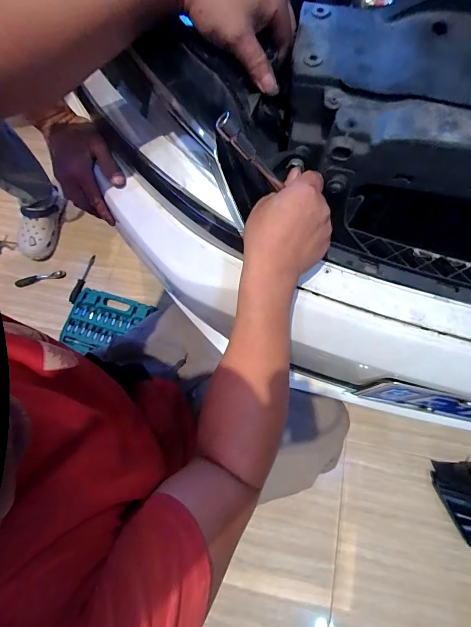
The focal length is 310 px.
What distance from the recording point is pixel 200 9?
0.272 meters

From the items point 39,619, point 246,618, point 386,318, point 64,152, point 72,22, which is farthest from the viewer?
point 246,618

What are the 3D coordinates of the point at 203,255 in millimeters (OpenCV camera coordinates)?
(-42, -76, 413)

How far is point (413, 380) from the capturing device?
40.3 cm

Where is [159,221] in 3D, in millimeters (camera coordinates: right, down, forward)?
(-105, -126, 432)

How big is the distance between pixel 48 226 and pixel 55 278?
167 millimetres

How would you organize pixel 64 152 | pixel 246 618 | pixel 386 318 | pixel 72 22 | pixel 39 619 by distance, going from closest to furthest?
pixel 39 619
pixel 72 22
pixel 386 318
pixel 64 152
pixel 246 618

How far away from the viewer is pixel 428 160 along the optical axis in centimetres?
29.7

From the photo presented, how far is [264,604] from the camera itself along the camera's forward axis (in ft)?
2.549

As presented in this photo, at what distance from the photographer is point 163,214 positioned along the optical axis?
0.428 m

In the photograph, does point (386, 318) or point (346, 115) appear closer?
point (346, 115)

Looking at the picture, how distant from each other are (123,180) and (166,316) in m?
0.359

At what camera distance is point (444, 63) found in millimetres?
287

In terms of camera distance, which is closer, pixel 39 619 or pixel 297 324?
pixel 39 619

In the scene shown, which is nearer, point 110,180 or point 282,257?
point 282,257

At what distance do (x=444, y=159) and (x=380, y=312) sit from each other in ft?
0.524

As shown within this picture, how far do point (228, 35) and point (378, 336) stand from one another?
0.338 metres

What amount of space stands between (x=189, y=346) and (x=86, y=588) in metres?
0.544

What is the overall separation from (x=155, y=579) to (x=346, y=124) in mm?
393

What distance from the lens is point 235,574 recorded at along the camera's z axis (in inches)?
31.13

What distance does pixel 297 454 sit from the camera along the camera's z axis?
592mm

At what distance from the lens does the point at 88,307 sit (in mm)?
964

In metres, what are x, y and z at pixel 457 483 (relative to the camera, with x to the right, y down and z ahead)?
(0.573, 0.440, 0.815)
